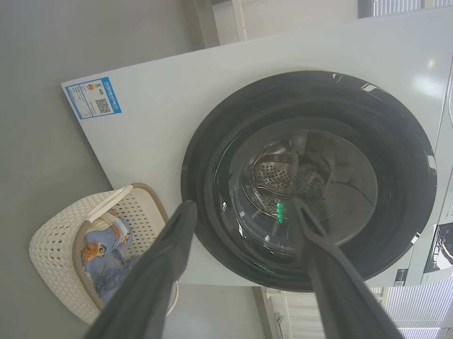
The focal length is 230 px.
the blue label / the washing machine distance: 43cm
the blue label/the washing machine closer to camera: the washing machine
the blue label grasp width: 7cm
